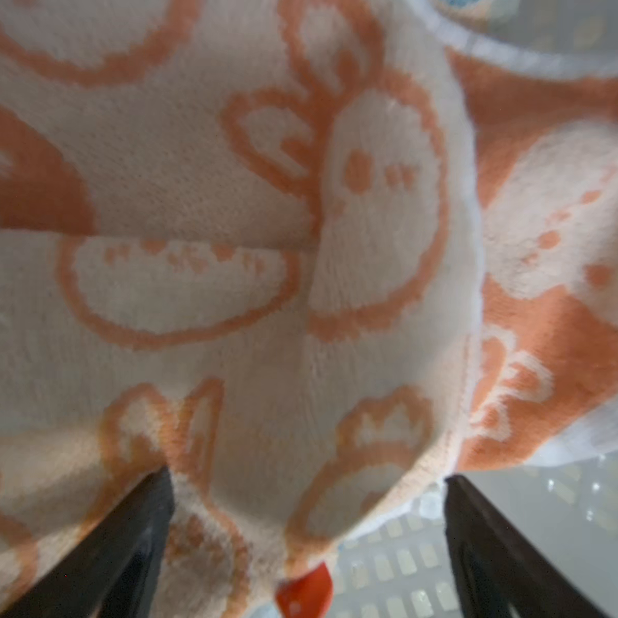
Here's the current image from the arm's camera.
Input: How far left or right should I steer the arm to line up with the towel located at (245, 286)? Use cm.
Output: left: 1.6 centimeters
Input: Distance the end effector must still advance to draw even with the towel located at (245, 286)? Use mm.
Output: 23 millimeters
